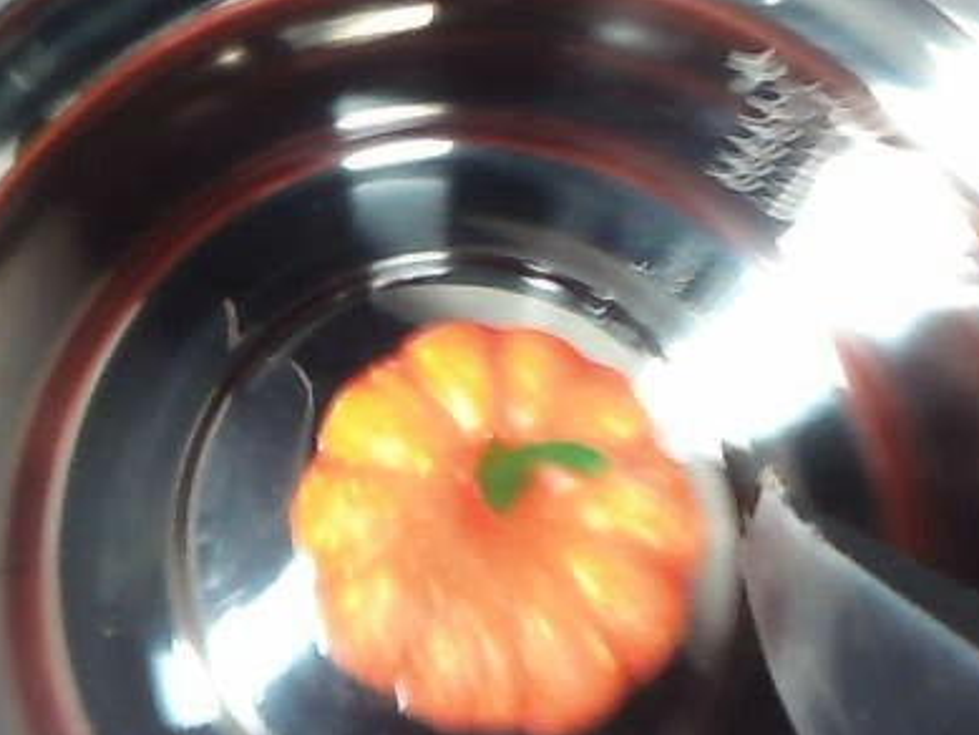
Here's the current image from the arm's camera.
Question: Grasp planning: width of the small orange toy pumpkin?
(1) 7 centimeters
(2) 32 centimeters
(3) 15 centimeters
(4) 69 centimeters
Answer: (1) 7 centimeters

Question: please estimate depth for the small orange toy pumpkin
(1) 115 centimeters
(2) 36 centimeters
(3) 64 centimeters
(4) 20 centimeters
Answer: (4) 20 centimeters

